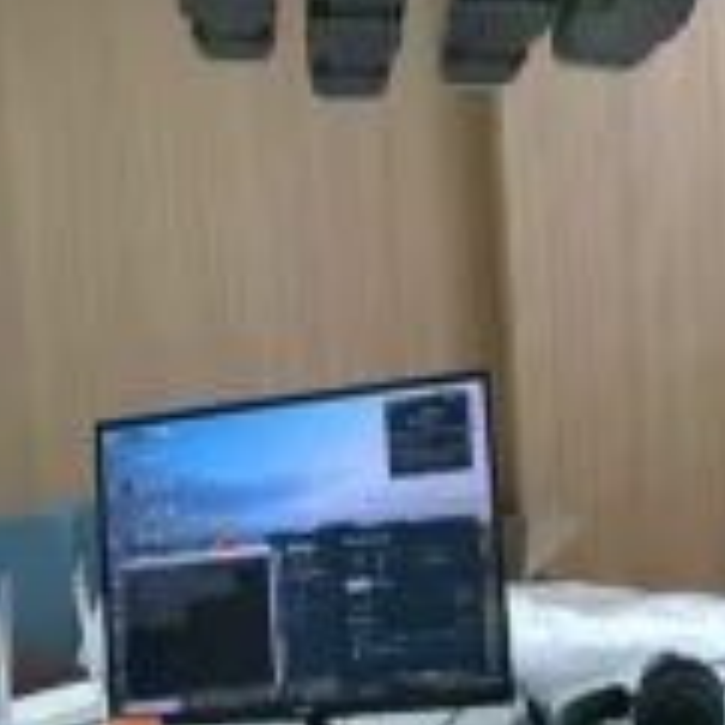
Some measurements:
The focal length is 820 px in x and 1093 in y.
the lit monitor seen at x=302, y=560 z-depth: 1.08 meters
pixel x=134, y=110 camera range: 2.80 meters
pixel x=566, y=362 depth estimate: 2.60 meters
